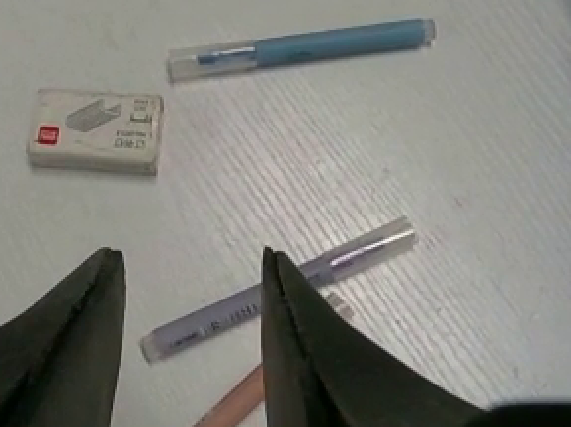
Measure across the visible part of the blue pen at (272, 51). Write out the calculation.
True size: about 12.0 cm
Endpoints: (168, 66), (434, 30)
Apparent size = sqrt((434 - 168)^2 + (66 - 30)^2) = 268 px
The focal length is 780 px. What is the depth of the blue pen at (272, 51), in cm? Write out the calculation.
Depth = focal length * true size / apparent size = 780 * 12.0 / 268 = 34.9 cm
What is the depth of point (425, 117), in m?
0.340
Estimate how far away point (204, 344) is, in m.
0.313
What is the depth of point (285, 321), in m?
0.108
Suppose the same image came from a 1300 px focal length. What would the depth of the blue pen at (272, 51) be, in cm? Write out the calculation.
Depth = focal length * true size / apparent size = 1300 * 12.0 / 268 = 58.2 cm
